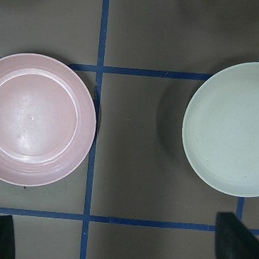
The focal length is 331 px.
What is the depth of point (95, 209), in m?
0.535
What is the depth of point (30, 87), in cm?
50.9
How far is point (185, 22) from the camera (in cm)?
49.3
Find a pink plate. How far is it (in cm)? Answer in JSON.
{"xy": [28, 118], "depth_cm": 51.6}
